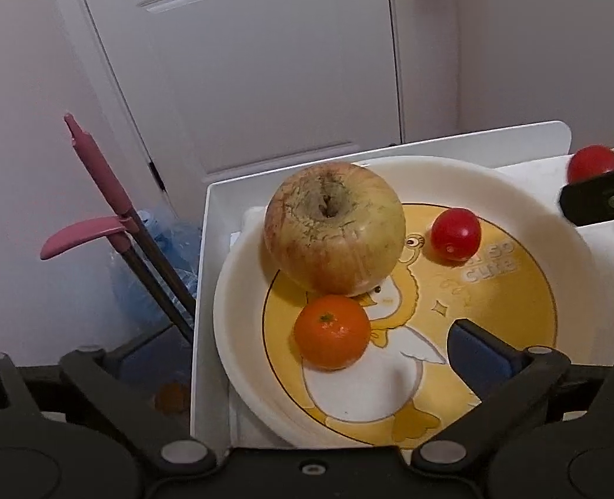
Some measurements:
A string stretched from the surface at (59,24) to the surface at (120,49) would measure 0.186 m.
In camera coordinates, the surface at (209,148) has a depth of 1.245 m.
In this image, the depth of the surface at (530,315) is roughly 0.213 m.
The distance from the camera to the surface at (120,49) exceeds that to the surface at (584,156) by 0.826 m.
